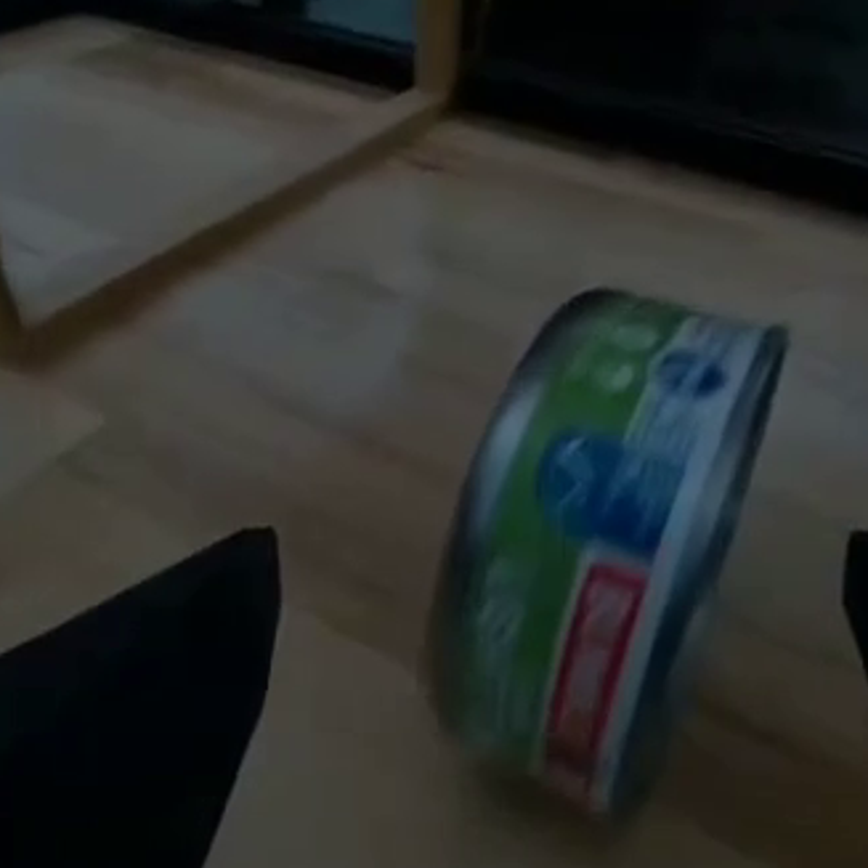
the green-labelled tin at [598, 542] distance to camera	0.12 m
